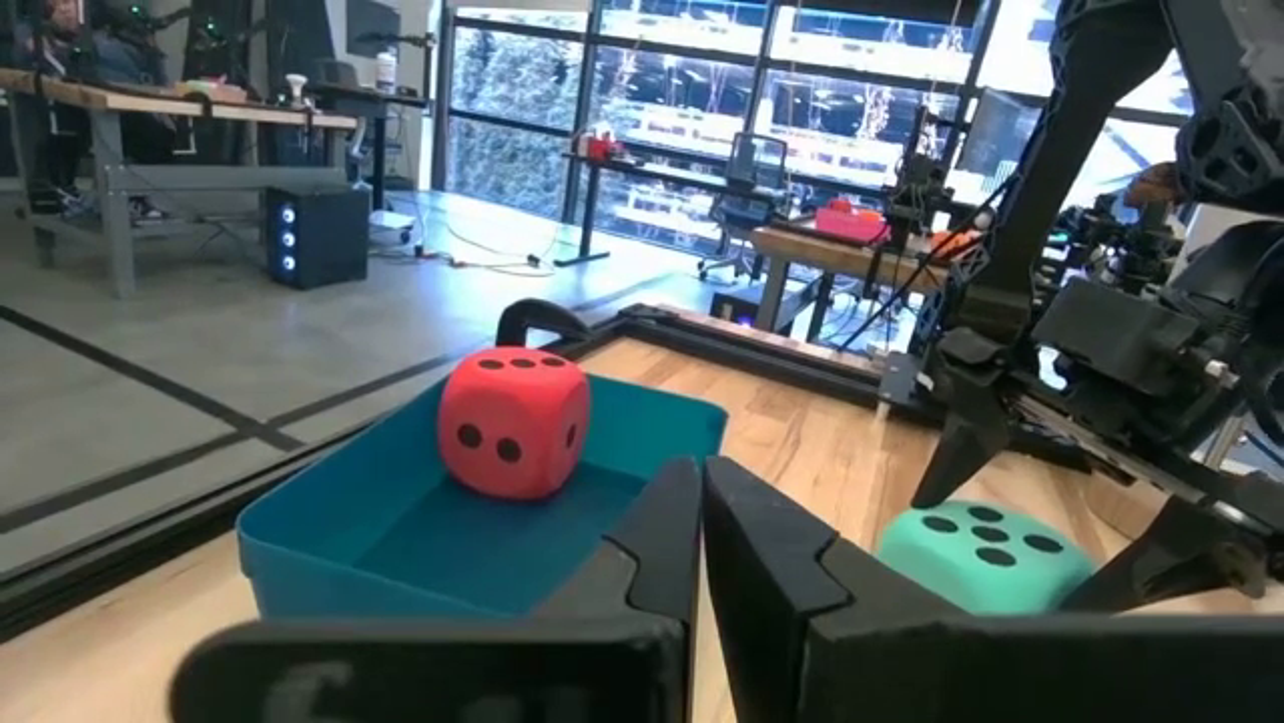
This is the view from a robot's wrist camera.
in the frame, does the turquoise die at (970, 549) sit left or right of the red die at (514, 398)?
right
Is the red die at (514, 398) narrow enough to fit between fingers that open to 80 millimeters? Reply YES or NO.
NO
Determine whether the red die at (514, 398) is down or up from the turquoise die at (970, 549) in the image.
up
